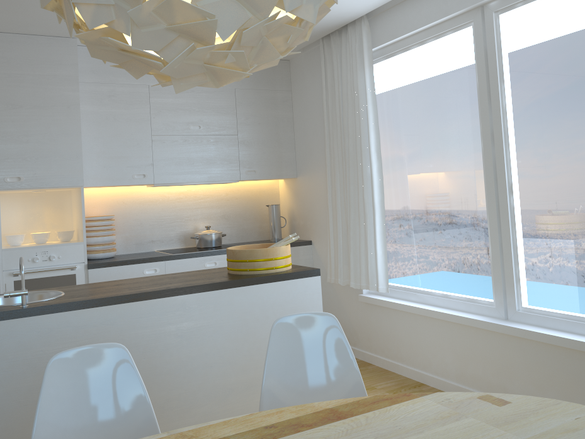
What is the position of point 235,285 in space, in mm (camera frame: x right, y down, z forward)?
(-294, 341, 2920)

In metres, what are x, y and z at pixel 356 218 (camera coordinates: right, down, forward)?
(0.50, -0.01, 4.41)

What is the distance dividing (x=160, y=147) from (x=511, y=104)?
283 centimetres

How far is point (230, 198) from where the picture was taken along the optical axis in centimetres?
547

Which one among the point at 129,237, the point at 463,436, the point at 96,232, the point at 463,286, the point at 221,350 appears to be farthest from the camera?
the point at 129,237

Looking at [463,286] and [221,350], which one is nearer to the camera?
[221,350]

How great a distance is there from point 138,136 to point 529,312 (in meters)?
3.24

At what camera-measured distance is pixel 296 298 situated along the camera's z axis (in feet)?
10.2

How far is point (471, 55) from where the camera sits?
11.5ft

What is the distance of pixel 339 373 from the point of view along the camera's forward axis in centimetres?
220

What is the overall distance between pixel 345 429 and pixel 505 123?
239cm

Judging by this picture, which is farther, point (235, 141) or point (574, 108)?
point (235, 141)

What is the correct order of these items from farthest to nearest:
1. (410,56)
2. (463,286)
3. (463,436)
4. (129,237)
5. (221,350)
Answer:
(129,237), (410,56), (463,286), (221,350), (463,436)

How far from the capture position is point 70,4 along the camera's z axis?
0.92 meters

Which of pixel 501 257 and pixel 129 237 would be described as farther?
pixel 129 237

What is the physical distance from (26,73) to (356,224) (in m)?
2.75

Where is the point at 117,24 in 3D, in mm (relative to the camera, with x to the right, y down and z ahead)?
(-295, -327, 911)

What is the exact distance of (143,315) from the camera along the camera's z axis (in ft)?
8.83

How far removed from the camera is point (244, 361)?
295 centimetres

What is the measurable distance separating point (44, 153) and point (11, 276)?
36.3 inches

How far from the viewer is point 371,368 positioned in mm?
4429

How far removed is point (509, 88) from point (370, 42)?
1.28 metres

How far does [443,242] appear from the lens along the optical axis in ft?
12.7
